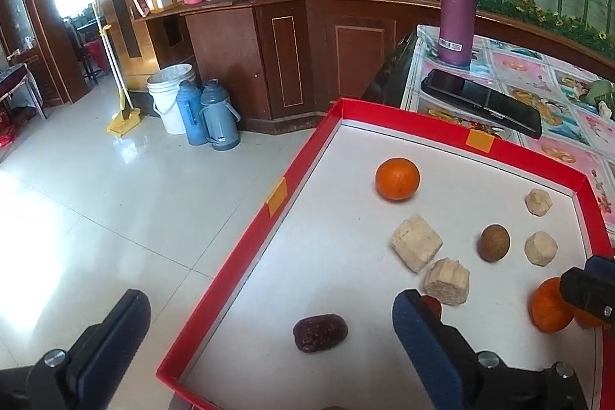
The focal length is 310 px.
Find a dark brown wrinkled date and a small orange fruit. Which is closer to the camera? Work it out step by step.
Dark brown wrinkled date: at (321, 332), depth: about 13.9 cm
Small orange fruit: at (397, 176), depth: about 19.5 cm
Comparison: 13.9 < 19.5
Closer: dark brown wrinkled date
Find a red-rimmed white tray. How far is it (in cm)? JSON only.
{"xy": [315, 252], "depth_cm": 18.8}
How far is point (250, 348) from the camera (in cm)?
15.0
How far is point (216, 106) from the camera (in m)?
1.466
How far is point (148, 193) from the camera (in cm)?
148.0
